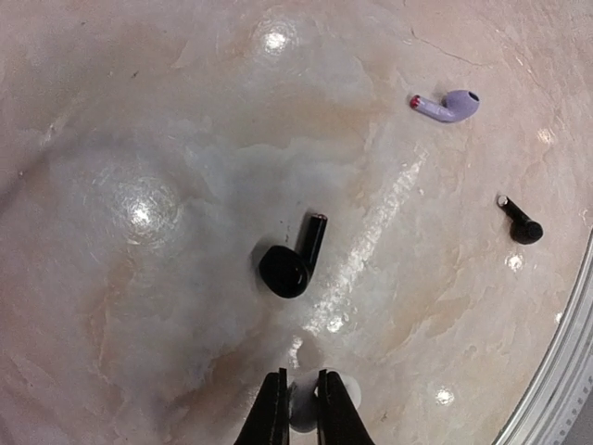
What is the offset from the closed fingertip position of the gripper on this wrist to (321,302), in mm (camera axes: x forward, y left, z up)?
(27, -8, 21)

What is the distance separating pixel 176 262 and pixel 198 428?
68 millimetres

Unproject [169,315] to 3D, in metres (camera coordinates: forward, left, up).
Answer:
(0.106, 0.045, -0.032)

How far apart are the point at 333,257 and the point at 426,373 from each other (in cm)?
7.6

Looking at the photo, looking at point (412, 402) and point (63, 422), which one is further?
point (412, 402)

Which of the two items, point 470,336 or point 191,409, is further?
point 470,336

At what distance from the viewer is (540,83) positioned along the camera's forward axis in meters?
0.160

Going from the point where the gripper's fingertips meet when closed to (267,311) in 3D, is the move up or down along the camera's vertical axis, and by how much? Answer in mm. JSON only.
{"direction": "up", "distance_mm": 19}

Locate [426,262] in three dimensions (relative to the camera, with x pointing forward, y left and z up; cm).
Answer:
(13.3, -5.6, -1.7)

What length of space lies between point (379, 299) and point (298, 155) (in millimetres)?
65

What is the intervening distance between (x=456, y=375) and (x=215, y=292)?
12.6 cm

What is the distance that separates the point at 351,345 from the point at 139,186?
0.328 feet

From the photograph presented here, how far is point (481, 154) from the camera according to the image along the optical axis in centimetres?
14.2

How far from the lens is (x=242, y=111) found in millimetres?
112

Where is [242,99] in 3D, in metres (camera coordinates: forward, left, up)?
(0.112, 0.020, 0.045)

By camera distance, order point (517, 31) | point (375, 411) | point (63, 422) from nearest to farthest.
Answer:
1. point (63, 422)
2. point (375, 411)
3. point (517, 31)

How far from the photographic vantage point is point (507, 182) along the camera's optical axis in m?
0.148

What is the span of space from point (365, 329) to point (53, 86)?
15.6 cm

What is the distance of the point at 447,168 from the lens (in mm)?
136

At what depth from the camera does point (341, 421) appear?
0.066 m

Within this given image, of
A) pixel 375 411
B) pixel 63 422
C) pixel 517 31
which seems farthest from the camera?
pixel 517 31

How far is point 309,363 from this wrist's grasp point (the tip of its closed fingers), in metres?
0.026

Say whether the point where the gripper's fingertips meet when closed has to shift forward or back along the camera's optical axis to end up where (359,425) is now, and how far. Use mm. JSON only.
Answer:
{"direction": "back", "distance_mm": 30}

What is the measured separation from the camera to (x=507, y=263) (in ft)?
0.487

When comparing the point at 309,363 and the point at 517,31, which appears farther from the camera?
the point at 517,31

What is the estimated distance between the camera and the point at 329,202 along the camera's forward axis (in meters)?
0.121

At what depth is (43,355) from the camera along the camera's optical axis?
92 mm
